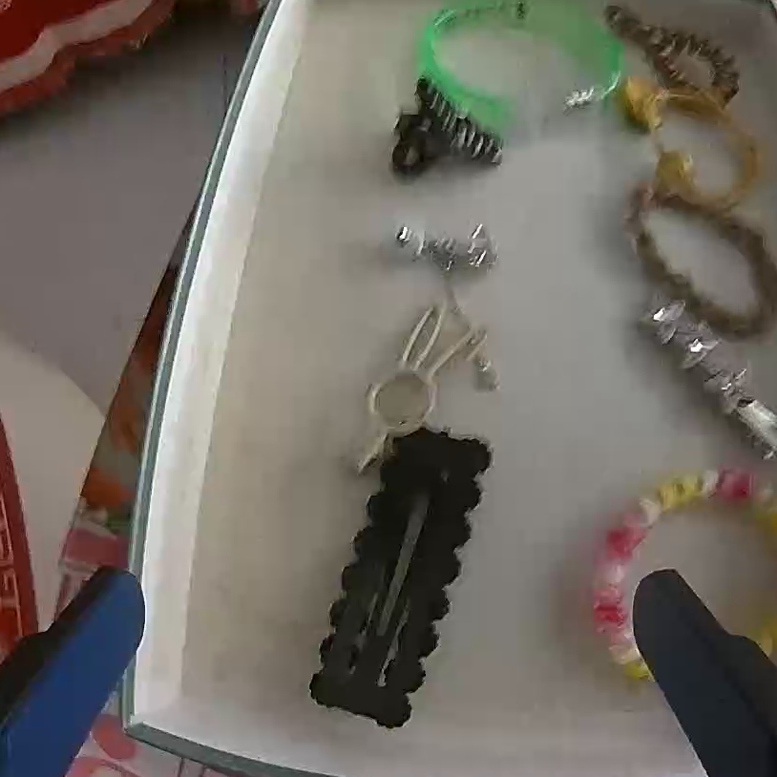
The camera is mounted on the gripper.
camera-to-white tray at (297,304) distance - 17.8 centimetres
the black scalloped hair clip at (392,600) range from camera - 14.8 centimetres
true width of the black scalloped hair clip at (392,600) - 2.6 centimetres
